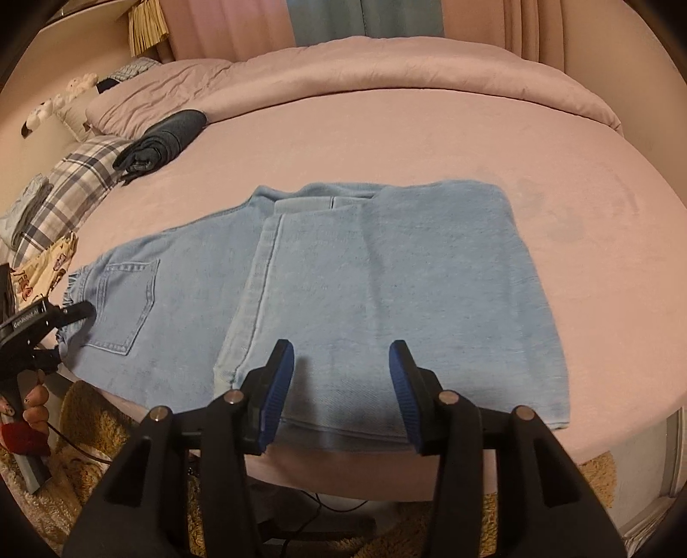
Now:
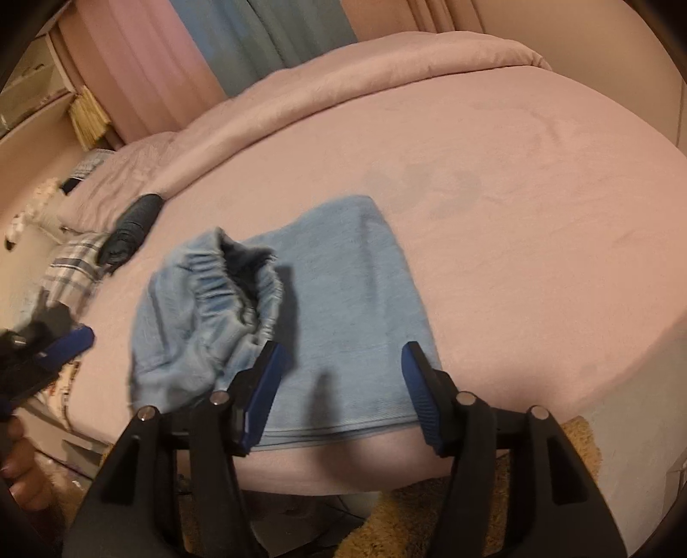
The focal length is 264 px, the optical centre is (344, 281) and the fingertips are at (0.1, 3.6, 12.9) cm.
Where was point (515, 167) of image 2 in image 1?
[606, 220]
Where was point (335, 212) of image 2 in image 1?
[482, 195]
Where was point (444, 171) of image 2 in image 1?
[553, 198]
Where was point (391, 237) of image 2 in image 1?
[523, 243]
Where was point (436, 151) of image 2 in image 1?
[543, 176]
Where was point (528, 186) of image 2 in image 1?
[616, 242]
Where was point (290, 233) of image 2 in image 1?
[428, 196]
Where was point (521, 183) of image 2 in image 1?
[611, 237]
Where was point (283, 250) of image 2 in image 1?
[415, 211]
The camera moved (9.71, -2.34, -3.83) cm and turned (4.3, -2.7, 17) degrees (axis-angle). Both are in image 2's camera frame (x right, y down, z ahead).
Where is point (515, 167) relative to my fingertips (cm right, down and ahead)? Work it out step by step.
Match in image 1: (606, 220)
Lens distortion: too large to triangulate
Estimated depth ≈ 20.9 cm
Right of the camera ≈ 17.4 cm
Down from the camera ≈ -11.7 cm
Offset = (right, down, depth) − fingertips = (17.4, -11.7, 20.9) − (0.1, 3.6, 12.9) = (17.3, -15.3, 8.0) cm
Would the fingertips close on that exact spot? no
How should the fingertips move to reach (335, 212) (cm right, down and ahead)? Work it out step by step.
Match in image 1: (482, 195)
Lens distortion: significant, but it mostly cancels in the depth
With the camera's turn undone = (482, 195) rotated by (-4.3, 2.7, -17) degrees = (466, 177)
Disparity in x = 466 − 335 = 131 px
Pixels from centre = 466 − 344 = 122 px
Depth = (focal length × move right − pixels from centre × move ahead) ÷ disparity = (264 × 9.71 − 122 × (-3.83)) ÷ 131 = (2563.44 − (-467.26)) ÷ 131 = 3030.7 ÷ 131 = 23.1 cm
Right of the camera ≈ -0.8 cm
Down from the camera ≈ -6.3 cm
Offset = (right, down, depth) − fingertips = (-0.8, -6.3, 23.1) − (0.1, 3.6, 12.9) = (-0.9, -9.9, 10.2) cm
Would the fingertips close on that exact spot? no
